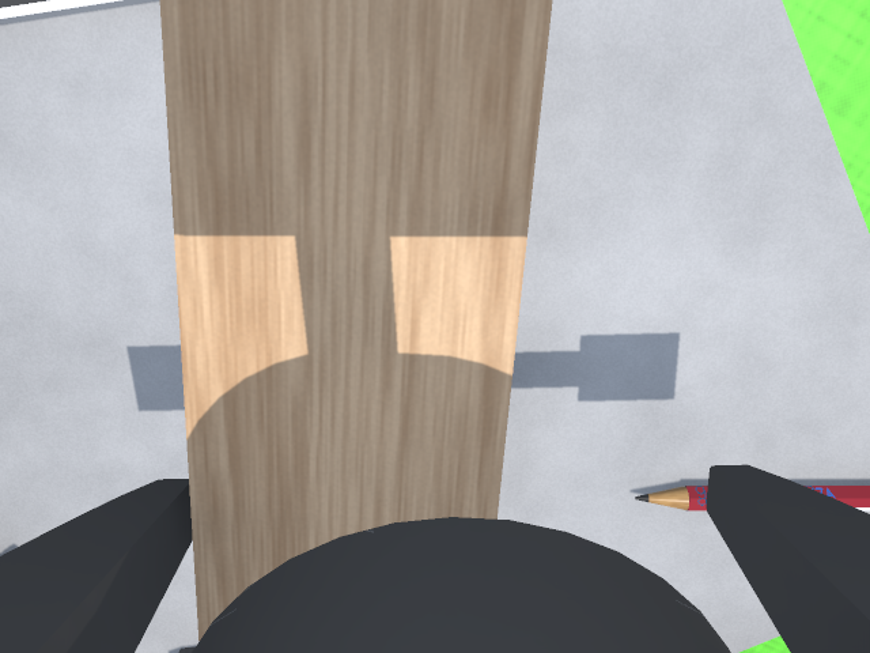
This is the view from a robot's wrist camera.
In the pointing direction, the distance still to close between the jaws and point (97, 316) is 7 cm.
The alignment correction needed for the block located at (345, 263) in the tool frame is 2 cm to the left and 5 cm up.
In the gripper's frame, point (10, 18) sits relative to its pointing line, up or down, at 9 cm up.
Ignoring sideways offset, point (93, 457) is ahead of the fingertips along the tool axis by 7 cm.
